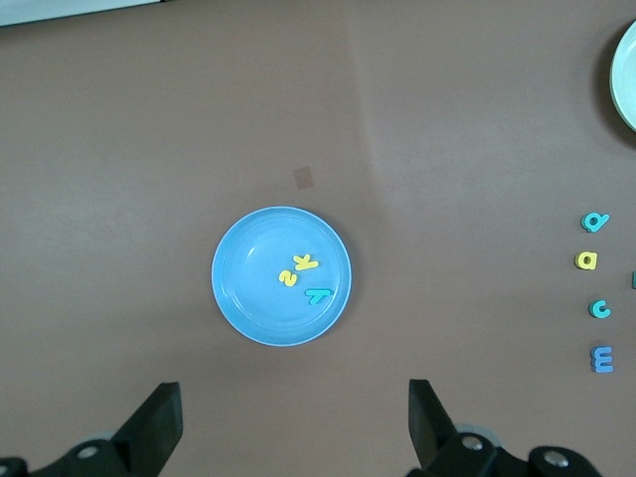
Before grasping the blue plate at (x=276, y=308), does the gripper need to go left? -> yep
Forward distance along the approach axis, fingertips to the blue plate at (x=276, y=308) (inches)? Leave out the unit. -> 15.5
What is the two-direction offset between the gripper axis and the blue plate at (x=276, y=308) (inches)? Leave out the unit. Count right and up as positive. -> (-2.2, -2.7)
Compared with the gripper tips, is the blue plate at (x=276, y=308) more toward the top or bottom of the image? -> top
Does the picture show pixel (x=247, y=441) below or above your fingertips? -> below
